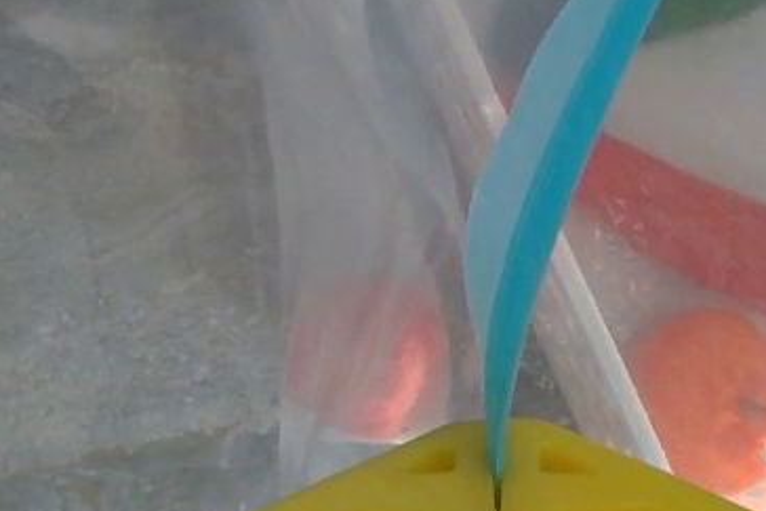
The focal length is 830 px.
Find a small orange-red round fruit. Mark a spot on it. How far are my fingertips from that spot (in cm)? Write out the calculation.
Where the fingertips would meet: pixel (491, 467), depth ~ 9.3 cm
Small orange-red round fruit: pixel (714, 381), depth ~ 27.2 cm
Forward = object depth - fingertip depth = 27.2 - 9.3 = 17.9 cm
Right of the fingertips ~ 7.6 cm
Down from the fingertips ~ 3.9 cm
Distance = sqrt(forward**2 + right**2 + down**2) = sqrt(17.9**2 + 7.6**2 + 3.9**2) = 19.8 cm
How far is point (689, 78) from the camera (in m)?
0.324
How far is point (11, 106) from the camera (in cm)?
26.0
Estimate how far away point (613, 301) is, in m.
0.306
